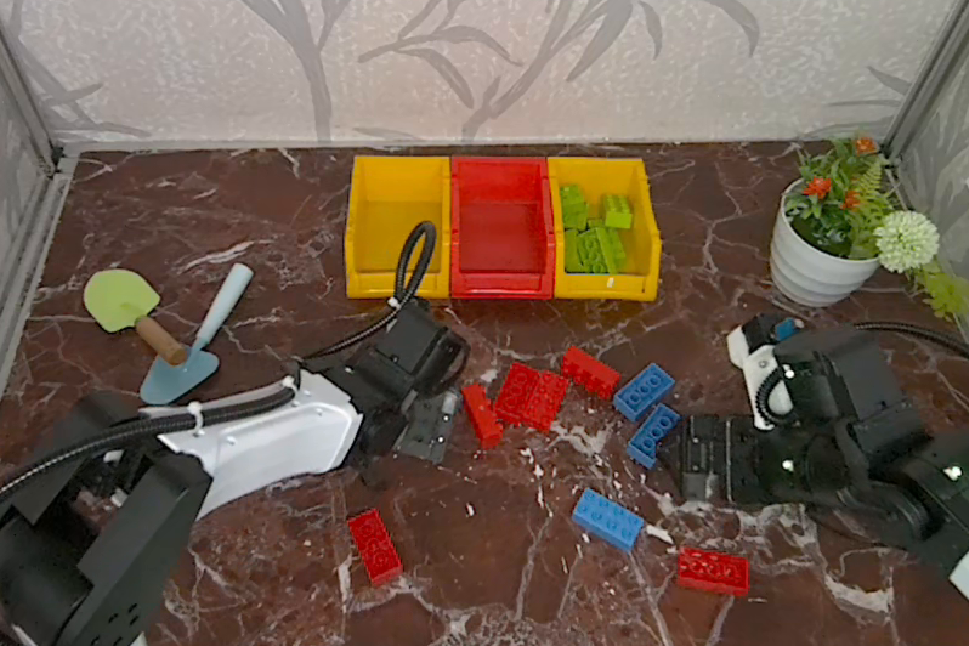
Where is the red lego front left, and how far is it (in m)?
(370, 533), 0.873 m
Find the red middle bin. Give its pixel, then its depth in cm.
(502, 211), 119.4 cm
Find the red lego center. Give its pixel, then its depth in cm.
(530, 396), 96.8 cm
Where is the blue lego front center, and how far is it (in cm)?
(607, 519), 88.6 cm
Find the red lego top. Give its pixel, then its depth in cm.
(583, 368), 98.6 cm
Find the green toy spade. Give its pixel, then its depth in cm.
(115, 298), 107.4 cm
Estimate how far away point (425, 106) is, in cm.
122.2
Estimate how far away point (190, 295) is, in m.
1.081
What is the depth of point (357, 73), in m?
1.184
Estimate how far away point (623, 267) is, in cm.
108.9
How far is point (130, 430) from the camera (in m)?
0.485
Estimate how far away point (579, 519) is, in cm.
89.0
